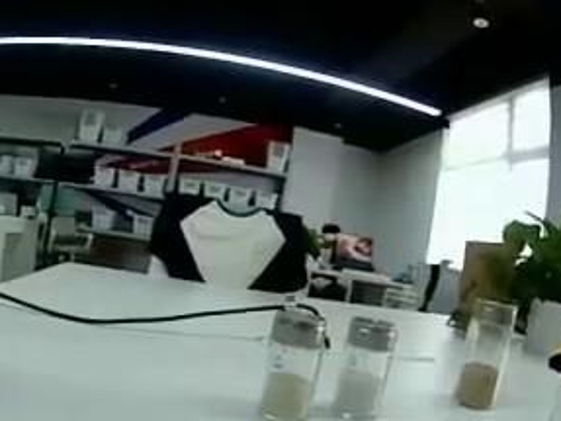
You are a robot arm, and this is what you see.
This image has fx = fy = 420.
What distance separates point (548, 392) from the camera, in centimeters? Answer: 47 centimeters.
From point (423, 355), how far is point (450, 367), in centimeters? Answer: 7 centimeters.
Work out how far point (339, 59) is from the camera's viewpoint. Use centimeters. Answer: 374 centimeters.
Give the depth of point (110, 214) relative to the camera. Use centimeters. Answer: 476 centimeters.
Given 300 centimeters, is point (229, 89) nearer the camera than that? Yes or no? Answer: No.
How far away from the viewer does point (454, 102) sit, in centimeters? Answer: 397 centimeters.
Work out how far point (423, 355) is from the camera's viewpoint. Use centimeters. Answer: 63 centimeters.
